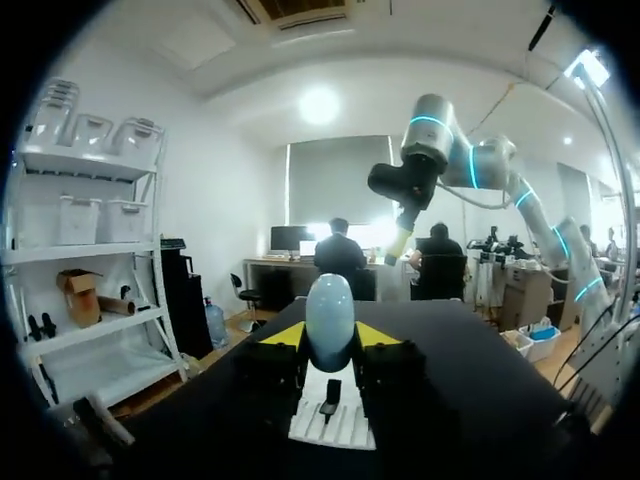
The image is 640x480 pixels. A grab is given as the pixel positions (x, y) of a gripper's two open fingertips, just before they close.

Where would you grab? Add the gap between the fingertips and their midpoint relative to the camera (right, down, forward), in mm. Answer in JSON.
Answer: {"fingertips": [[316, 402], [345, 406]], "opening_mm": 43, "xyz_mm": [3, 233, 242]}

